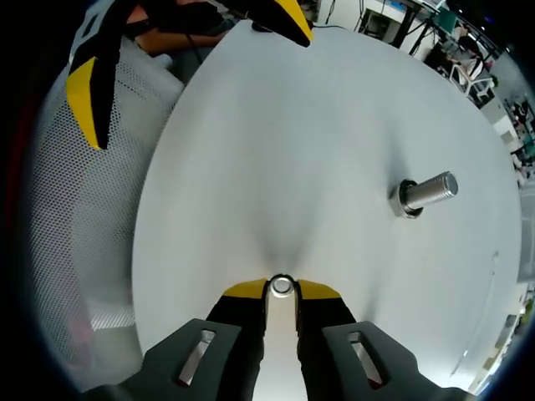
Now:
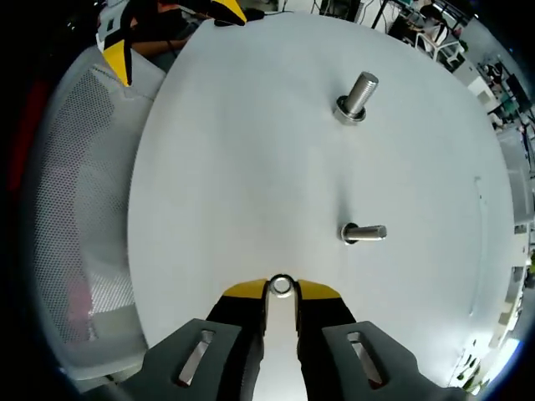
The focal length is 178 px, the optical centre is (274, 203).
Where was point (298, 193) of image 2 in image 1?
hidden
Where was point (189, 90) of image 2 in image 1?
[211, 122]
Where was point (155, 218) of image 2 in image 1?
[164, 291]
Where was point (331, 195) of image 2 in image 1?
[363, 304]
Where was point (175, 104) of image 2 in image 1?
[190, 141]
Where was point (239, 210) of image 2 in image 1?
hidden
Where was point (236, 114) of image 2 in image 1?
[272, 183]
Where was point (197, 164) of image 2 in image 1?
[216, 247]
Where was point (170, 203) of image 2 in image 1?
[181, 282]
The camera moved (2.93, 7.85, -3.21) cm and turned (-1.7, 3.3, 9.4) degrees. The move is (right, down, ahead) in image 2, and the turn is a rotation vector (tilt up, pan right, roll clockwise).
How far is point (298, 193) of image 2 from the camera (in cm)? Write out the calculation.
In image 1: hidden, so can't triangulate
Estimated depth: about 16.1 cm
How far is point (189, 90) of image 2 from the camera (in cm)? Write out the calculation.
In image 1: (211, 122)
Lens distortion: too large to triangulate
Estimated depth: about 18.4 cm
